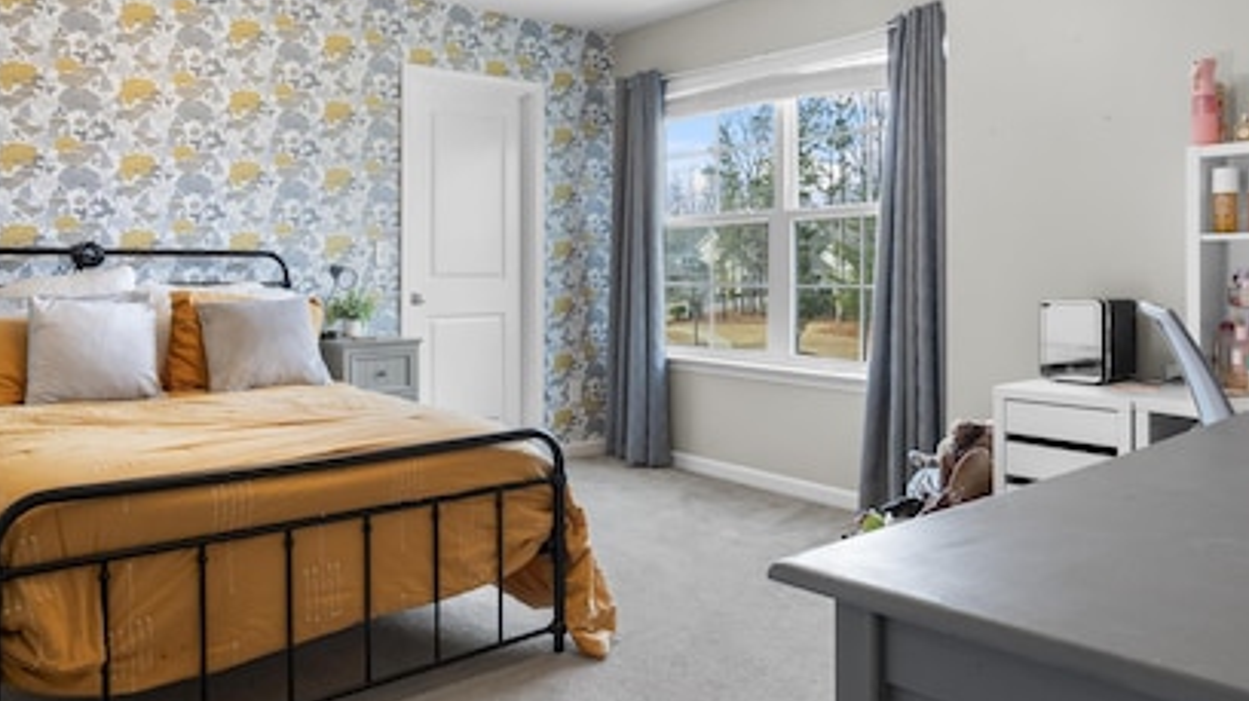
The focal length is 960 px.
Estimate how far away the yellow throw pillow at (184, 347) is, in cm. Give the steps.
Endpoints: (185, 289), (184, 393)
True size ≈ 40.3 cm
Apparent size = √((185 − 184)² + (393 − 289)²) = 104 px
Distance = focal length × true size ÷ apparent size = 960 × 40.3 ÷ 104 = 372.0 cm
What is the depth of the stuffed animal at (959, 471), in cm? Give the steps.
Endpoints: (972, 420), (948, 508)
True size ≈ 30.0 cm
Apparent size = √((972 − 948)² + (508 − 420)²) = 91 px
Distance = focal length × true size ÷ apparent size = 960 × 30.0 ÷ 91 = 316.5 cm
